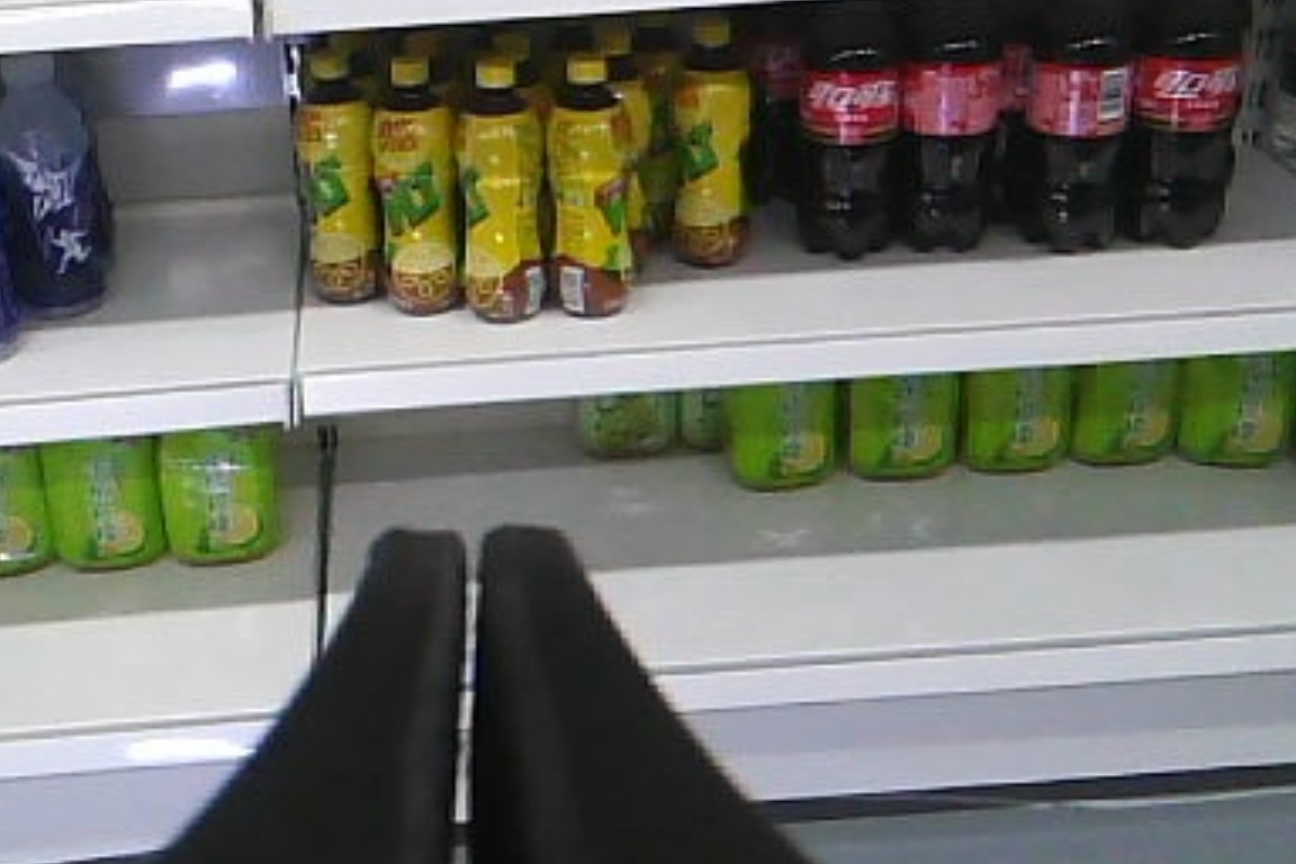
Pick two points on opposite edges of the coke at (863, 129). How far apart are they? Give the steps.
Physical span ≈ 8.0 cm
Edges: (798, 129), (899, 129)
Span in pixels = 899 − 798 = 101 px
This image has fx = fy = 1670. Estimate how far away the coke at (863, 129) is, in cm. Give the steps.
Depth = focal length × physical span / span in pixels = 1670 × 8.0 / 101 = 132.3 cm
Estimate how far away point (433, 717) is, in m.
0.090
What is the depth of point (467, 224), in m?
1.290
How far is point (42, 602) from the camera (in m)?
1.431
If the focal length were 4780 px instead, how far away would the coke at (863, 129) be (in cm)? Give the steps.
Depth = focal length × physical span / span in pixels = 4780 × 8.0 / 101 = 378.6 cm
